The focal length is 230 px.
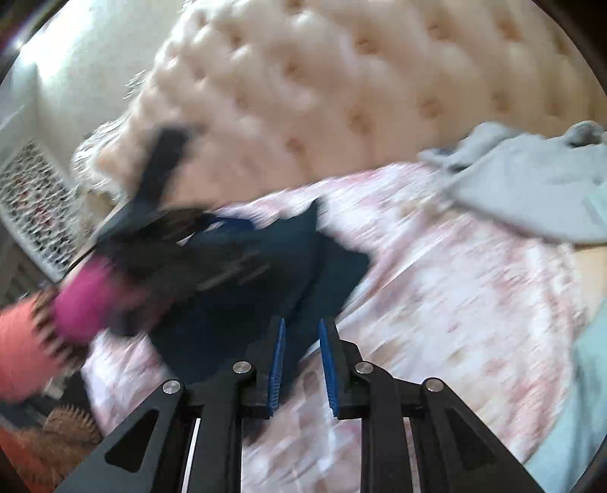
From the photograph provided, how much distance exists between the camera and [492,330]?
0.327ft

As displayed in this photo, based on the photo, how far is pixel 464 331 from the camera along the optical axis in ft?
0.360

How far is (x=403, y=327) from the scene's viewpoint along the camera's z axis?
0.426 ft

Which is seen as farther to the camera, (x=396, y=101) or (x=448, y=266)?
(x=396, y=101)

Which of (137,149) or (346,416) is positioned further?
(137,149)

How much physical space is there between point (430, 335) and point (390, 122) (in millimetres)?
368

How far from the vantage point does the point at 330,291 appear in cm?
17.5

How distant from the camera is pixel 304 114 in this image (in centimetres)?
38.1

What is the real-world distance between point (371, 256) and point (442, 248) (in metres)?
0.059

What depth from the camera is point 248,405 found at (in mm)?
62

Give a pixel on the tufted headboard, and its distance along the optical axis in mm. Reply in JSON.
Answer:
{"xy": [341, 95], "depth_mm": 332}

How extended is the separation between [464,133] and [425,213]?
10.33 inches

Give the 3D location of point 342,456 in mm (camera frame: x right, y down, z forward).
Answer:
(23, 104, 89)

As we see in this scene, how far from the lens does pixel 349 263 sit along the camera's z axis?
0.188 meters

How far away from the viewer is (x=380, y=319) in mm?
142

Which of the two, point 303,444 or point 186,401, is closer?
point 186,401

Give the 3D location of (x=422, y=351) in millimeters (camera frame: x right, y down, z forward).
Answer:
(71, 53, 114)

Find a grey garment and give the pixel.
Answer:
(531, 189)

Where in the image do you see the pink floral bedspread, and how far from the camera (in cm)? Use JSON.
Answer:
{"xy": [436, 303], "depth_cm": 13.1}

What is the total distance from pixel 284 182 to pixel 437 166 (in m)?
0.357

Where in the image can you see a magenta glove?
(81, 303)
